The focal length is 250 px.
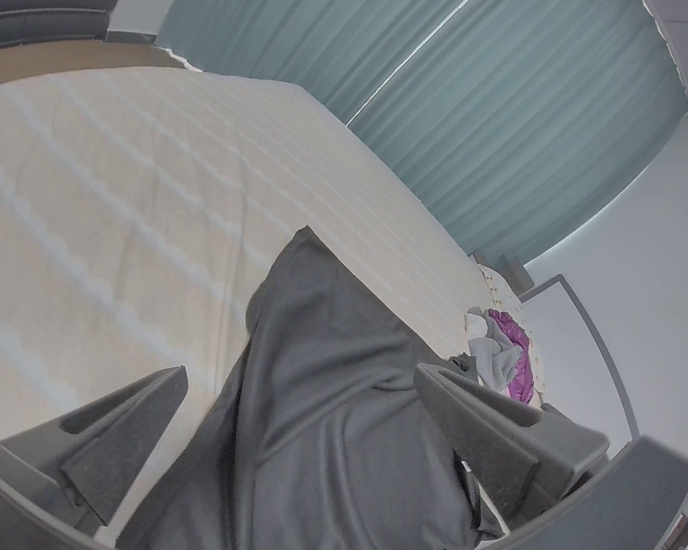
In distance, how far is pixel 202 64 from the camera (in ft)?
3.930

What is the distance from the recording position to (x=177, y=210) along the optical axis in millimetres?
223

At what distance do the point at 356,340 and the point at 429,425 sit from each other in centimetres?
19.0

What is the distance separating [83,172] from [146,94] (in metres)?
0.231

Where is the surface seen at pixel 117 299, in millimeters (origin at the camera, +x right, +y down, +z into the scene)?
(-174, 24, 145)

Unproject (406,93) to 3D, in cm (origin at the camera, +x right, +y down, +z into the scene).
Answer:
(40.6, -104.5, 122.9)

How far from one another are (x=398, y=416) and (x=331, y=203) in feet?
1.293

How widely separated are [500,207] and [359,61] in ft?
4.339

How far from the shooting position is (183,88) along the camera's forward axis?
13.51 inches

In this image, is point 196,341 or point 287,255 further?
point 287,255

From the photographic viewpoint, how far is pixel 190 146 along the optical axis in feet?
0.924

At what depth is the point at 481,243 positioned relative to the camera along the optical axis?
1.786 metres

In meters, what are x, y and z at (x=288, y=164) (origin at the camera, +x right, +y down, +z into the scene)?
(-0.108, -0.224, 0.459)

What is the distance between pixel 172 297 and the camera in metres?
0.181

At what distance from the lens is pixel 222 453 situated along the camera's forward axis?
0.482 ft

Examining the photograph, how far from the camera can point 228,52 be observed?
1.149m

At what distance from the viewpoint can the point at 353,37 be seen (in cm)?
106.3

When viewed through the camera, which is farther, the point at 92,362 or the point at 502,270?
the point at 502,270

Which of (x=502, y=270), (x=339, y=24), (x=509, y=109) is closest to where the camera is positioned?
(x=339, y=24)

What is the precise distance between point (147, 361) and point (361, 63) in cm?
166.4

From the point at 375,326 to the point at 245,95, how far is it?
645 millimetres

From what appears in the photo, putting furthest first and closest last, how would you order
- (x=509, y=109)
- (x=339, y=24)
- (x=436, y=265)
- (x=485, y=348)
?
(x=509, y=109), (x=339, y=24), (x=436, y=265), (x=485, y=348)

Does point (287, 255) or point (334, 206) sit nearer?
point (287, 255)
